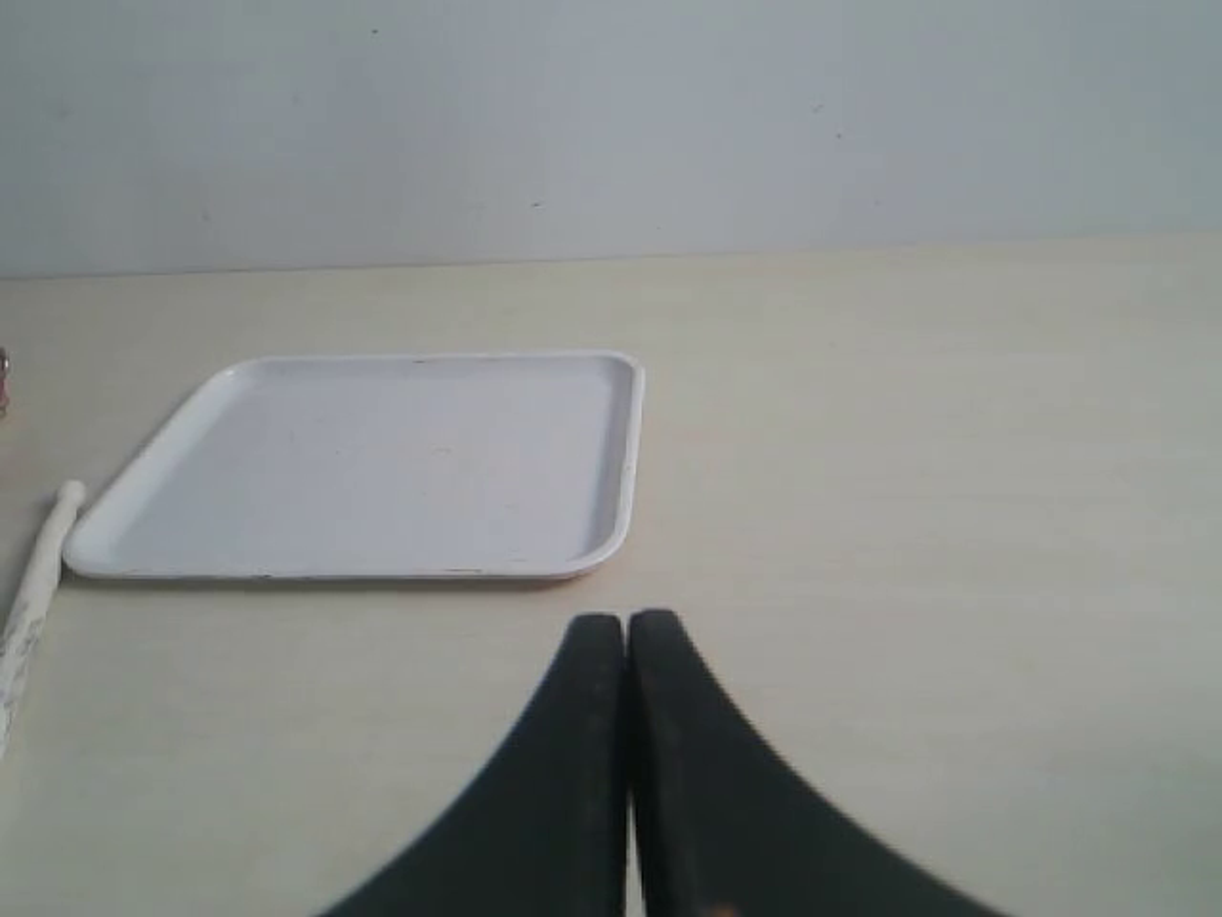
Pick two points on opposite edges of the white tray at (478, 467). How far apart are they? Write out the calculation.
Actual size ~ 25.9 cm
Edge pixels: (130, 465), (634, 465)
Size in pixels = 634 - 130 = 504 px
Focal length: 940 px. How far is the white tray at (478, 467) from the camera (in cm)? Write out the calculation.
Depth = focal length * actual size / size in pixels = 940 * 25.9 / 504 = 48.3 cm
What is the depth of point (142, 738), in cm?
34.7
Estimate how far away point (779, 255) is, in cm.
67.5
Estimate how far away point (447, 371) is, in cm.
55.7
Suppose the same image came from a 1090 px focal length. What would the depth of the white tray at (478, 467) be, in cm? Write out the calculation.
Depth = focal length * actual size / size in pixels = 1090 * 25.9 / 504 = 56.0 cm
